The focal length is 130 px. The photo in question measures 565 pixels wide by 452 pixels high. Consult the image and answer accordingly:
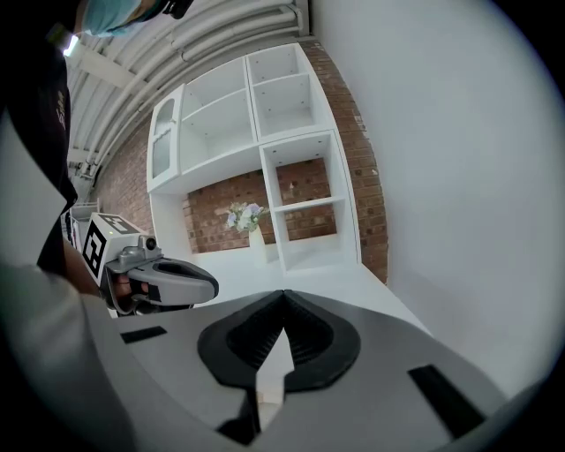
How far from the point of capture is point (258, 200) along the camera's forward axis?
0.810 meters

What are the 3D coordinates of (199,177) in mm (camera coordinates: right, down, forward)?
(-442, -251, 617)

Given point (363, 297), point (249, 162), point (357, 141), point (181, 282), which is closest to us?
point (181, 282)

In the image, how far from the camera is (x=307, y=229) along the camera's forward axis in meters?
0.781

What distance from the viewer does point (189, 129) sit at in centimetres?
56.8

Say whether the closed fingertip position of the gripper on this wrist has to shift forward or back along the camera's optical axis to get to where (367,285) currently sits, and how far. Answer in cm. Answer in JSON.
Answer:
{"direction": "forward", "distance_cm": 21.1}

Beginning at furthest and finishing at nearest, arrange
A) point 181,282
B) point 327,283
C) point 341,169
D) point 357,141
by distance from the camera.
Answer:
point 357,141, point 341,169, point 327,283, point 181,282

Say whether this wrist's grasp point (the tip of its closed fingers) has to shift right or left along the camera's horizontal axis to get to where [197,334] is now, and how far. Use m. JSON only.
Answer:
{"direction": "left", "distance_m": 0.029}

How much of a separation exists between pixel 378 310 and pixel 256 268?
0.525 m

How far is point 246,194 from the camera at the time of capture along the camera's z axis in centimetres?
81.7

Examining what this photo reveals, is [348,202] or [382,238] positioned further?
[382,238]

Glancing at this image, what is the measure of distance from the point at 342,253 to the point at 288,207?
1.066 feet

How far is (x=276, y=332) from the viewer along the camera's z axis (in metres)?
0.087

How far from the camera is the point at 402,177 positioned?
0.488m

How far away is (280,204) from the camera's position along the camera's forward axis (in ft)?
2.139

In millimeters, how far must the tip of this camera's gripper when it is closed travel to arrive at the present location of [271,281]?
400

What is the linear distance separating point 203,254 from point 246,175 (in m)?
0.632

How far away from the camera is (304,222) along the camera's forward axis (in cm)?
78.0

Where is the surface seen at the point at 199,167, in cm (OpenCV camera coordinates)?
(-37.3, -25.5, 51.2)

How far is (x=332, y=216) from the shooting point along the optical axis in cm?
75.1

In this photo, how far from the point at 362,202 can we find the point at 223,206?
34.61 inches

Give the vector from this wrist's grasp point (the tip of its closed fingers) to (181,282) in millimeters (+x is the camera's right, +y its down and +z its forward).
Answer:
(-99, 8, 6)

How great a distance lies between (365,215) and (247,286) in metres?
0.733

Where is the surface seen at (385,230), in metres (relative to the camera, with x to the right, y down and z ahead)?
(0.629, 0.040, 0.708)

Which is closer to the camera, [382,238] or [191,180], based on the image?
[191,180]

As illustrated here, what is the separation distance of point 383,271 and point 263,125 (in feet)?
3.574
